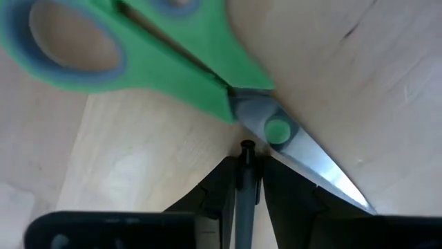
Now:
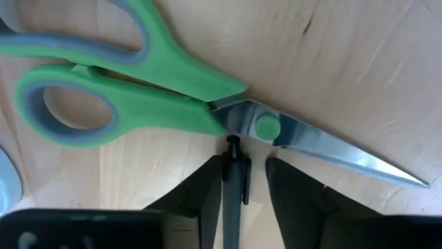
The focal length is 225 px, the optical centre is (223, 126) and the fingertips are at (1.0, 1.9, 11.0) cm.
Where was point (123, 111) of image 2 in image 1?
[134, 63]
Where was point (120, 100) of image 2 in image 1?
[136, 50]
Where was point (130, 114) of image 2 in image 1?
[140, 69]
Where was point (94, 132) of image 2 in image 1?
[88, 75]
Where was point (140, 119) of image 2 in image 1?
[150, 79]
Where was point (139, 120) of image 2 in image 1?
[148, 80]
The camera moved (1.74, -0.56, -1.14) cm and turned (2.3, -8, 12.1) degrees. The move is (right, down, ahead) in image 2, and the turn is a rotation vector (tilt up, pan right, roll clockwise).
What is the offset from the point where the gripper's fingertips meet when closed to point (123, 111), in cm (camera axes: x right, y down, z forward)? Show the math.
Same point in image 1: (134, 63)
Lens distortion: small
With the camera's turn undone = (134, 63) rotated by (-2.3, 8, -12.1) degrees = (160, 91)
Disparity in x = 160 - 123 = 37 px
Pixels from centre = 160 - 223 = -63 px
Depth = (focal length · move right - pixels from centre · move ahead) / disparity = (225 · 1.74 - (-63) · (-1.14)) / 37 = (391.5 - 71.82) / 37 = 319.68 / 37 = 8.6 cm
Right of the camera = (x - centre x) · depth / focal length = (123 - 223) · 8.6 / 225 = -3.8 cm
Down from the camera = (y - centre y) · depth / focal length = (111 - 126) · 8.6 / 225 = -0.6 cm
From the fingertips = (right, down, depth) - fingertips = (-3.8, -0.6, 8.6) - (1.0, 1.9, 11.0) = (-4.8, -2.5, -2.4) cm
Would closing now pinch that exact spot? no
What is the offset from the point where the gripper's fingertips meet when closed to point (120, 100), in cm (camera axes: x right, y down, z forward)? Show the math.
Same point in image 1: (136, 50)
Lens distortion: small
With the camera's turn undone = (136, 50) rotated by (-2.3, 8, -12.1) degrees = (159, 79)
Disparity in x = 159 - 120 = 39 px
Pixels from centre = 159 - 223 = -64 px
Depth = (focal length · move right - pixels from centre · move ahead) / disparity = (225 · 1.74 - (-64) · (-1.14)) / 39 = (391.5 - 72.96) / 39 = 318.54 / 39 = 8.2 cm
Right of the camera = (x - centre x) · depth / focal length = (120 - 223) · 8.2 / 225 = -3.8 cm
Down from the camera = (y - centre y) · depth / focal length = (100 - 126) · 8.2 / 225 = -0.9 cm
From the fingertips = (right, down, depth) - fingertips = (-3.8, -0.9, 8.2) - (1.0, 1.9, 11.0) = (-4.8, -2.8, -2.8) cm
Would closing now pinch that exact spot? no
